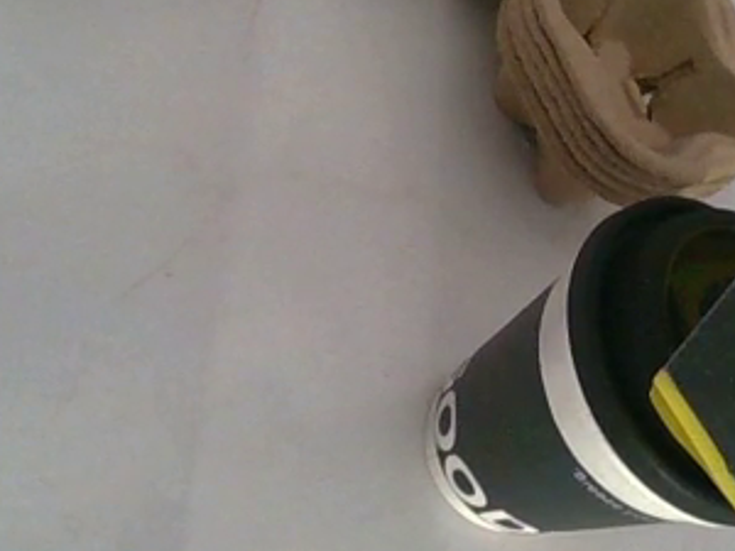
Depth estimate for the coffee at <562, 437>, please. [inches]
9.4 inches.
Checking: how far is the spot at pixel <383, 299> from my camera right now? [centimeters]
34.8 centimeters.
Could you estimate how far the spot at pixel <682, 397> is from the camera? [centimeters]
18.9 centimeters.
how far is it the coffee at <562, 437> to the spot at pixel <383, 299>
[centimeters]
12.2 centimeters.
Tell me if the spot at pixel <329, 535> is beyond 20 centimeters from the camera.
Yes.
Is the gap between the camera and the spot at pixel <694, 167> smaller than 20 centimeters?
No.
